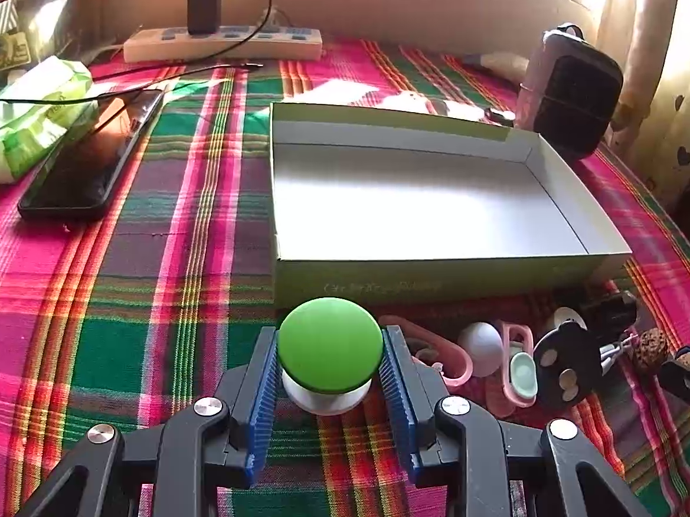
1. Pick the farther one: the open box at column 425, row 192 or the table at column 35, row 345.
the open box
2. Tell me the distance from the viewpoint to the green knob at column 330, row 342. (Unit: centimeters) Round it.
about 11cm
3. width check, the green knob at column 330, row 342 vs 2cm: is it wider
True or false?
true
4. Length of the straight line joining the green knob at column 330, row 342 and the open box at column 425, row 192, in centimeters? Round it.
about 17cm
